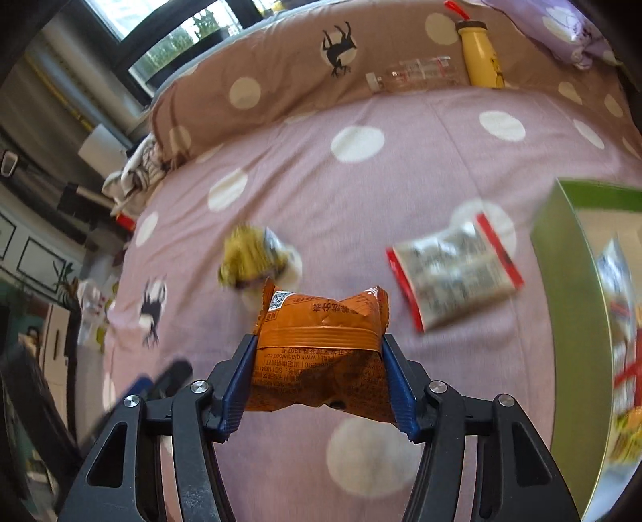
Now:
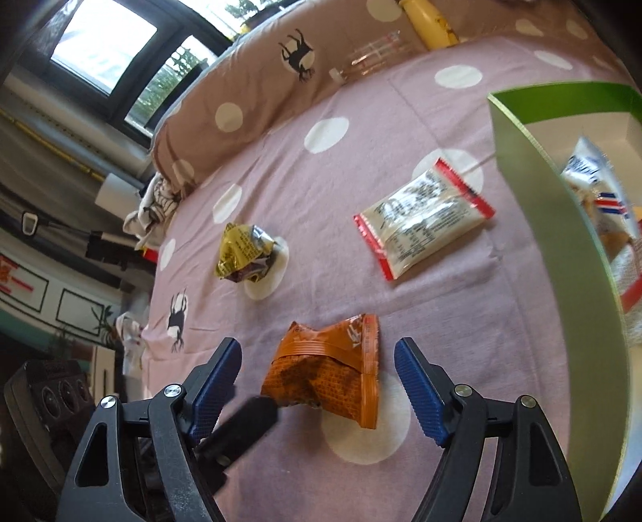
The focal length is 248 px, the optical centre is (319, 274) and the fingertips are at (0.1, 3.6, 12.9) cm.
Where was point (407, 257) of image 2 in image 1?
[440, 311]
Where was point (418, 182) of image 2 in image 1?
[459, 232]
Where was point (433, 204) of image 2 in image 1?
[472, 261]
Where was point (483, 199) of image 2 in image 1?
[515, 268]
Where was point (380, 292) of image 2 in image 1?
[406, 337]
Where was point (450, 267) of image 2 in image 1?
[476, 327]
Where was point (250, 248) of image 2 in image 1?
[263, 258]
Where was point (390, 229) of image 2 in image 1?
[427, 277]
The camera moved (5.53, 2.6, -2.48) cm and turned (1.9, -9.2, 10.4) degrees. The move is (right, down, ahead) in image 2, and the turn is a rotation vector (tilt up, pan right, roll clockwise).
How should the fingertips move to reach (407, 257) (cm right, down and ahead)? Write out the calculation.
Match in image 1: (440, 311)
Lens distortion: too large to triangulate
Depth by eye ≈ 17.7 cm
Right of the camera ≈ 6.6 cm
Down from the camera ≈ -1.3 cm
Offset = (right, down, depth) - fingertips = (6.6, -1.3, 17.7) - (0.1, 3.6, 12.9) = (6.5, -4.9, 4.8) cm
Would closing now pinch that exact spot? no
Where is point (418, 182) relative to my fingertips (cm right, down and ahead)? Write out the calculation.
Match in image 1: (459, 232)
Lens distortion: too large to triangulate
Depth by eye ≈ 19.4 cm
Right of the camera ≈ 8.7 cm
Down from the camera ≈ -8.1 cm
Offset = (right, down, depth) - fingertips = (8.7, -8.1, 19.4) - (0.1, 3.6, 12.9) = (8.6, -11.7, 6.5) cm
Would closing now pinch that exact spot? no
